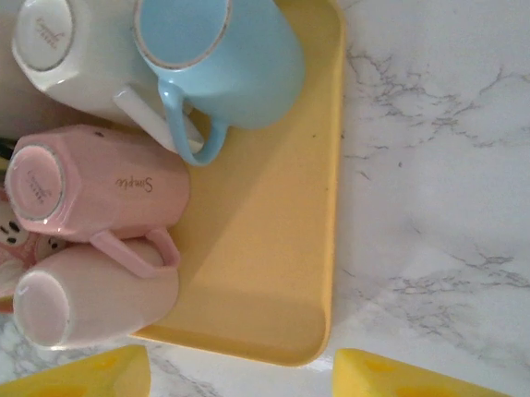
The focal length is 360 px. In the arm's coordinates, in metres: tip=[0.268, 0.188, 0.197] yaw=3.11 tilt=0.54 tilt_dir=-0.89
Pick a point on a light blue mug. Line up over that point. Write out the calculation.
Light blue mug: pixel (225, 55)
Going straight down, the gripper lands at: (332, 269)
Offset right in the image ≈ -0.040 m
Offset up in the image ≈ 0.116 m
Image right, in the arm's axes = (cos(yaw), sin(yaw)) = (cos(3.11), sin(3.11)) = (-1.000, 0.032)
Image up, in the arm's axes = (-sin(yaw), cos(yaw)) = (-0.032, -1.000)
Move = offset right * image right + offset up * image up = -0.040 * (-1.000, 0.032) + 0.116 * (-0.032, -1.000) = (0.036, -0.117) m
Goal = tip + move = (0.268, 0.188) + (0.036, -0.117) = (0.304, 0.071) m
Distance to move = sqrt(0.036^2 + (-0.117)^2) = 0.122 m
Lined up before moving (within 0.02 m)? 0.122 >= 0.02, so no
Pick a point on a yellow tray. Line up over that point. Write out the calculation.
Yellow tray: pixel (254, 235)
Going straight down, the gripper lands at: (332, 269)
Offset right in the image ≈ -0.061 m
Offset up in the image ≈ 0.021 m
Image right, in the arm's axes = (cos(yaw), sin(yaw)) = (cos(3.11), sin(3.11)) = (-1.000, 0.032)
Image up, in the arm's axes = (-sin(yaw), cos(yaw)) = (-0.032, -1.000)
Move = offset right * image right + offset up * image up = -0.061 * (-1.000, 0.032) + 0.021 * (-0.032, -1.000) = (0.060, -0.023) m
Goal = tip + move = (0.268, 0.188) + (0.060, -0.023) = (0.328, 0.165) m
Distance to move = sqrt(0.060^2 + (-0.023)^2) = 0.064 m
Lined up before moving (within 0.02 m)? 0.064 >= 0.02, so no
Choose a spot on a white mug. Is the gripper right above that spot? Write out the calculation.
White mug: pixel (74, 48)
Going straight down, the gripper lands at: (332, 269)
Offset right in the image ≈ -0.124 m
Offset up in the image ≈ 0.129 m
Image right, in the arm's axes = (cos(yaw), sin(yaw)) = (cos(3.11), sin(3.11)) = (-1.000, 0.032)
Image up, in the arm's axes = (-sin(yaw), cos(yaw)) = (-0.032, -1.000)
Move = offset right * image right + offset up * image up = -0.124 * (-1.000, 0.032) + 0.129 * (-0.032, -1.000) = (0.120, -0.133) m
Goal = tip + move = (0.268, 0.188) + (0.120, -0.133) = (0.388, 0.055) m
Distance to move = sqrt(0.120^2 + (-0.133)^2) = 0.179 m
Lined up (within 0.02 m)? 0.179 >= 0.02, so no
